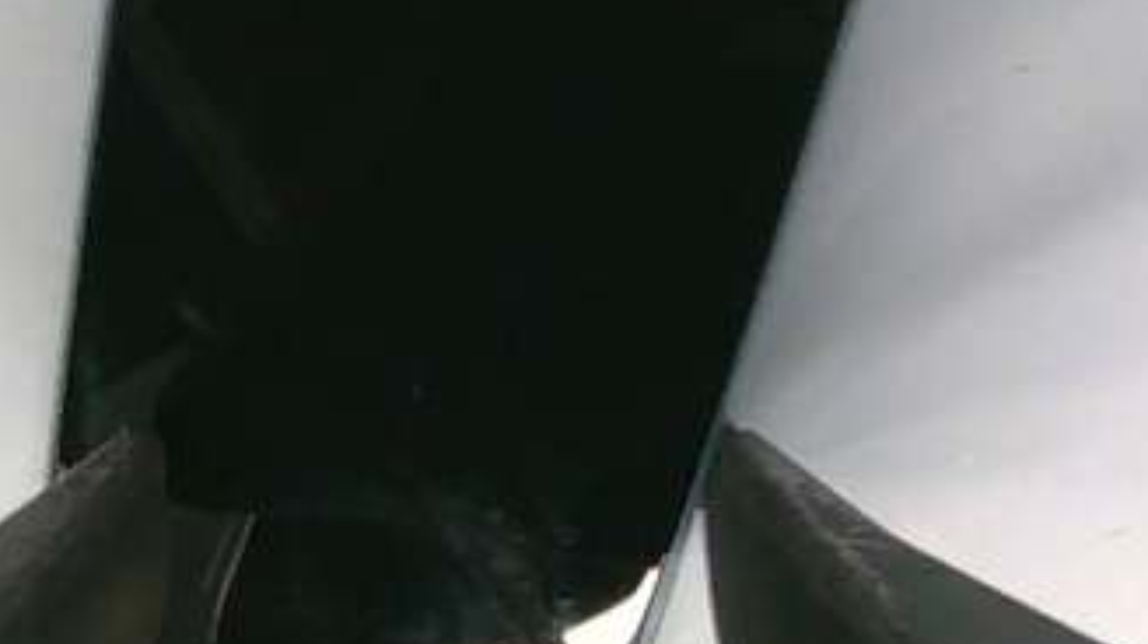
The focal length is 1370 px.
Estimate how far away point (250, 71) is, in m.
0.140
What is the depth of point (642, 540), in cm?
15.4
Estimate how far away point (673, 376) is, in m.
0.146
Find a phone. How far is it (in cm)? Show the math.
Pixel: (467, 47)
Opposite edges: (76, 296), (705, 453)
Size in the image = sqrt((705 - 76)**2 + (453 - 296)**2) = 648 px
Physical size ~ 7.1 cm
Distance from the camera = focal length * physical size / size in the image = 1370 * 7.1 / 648 = 15.0 cm
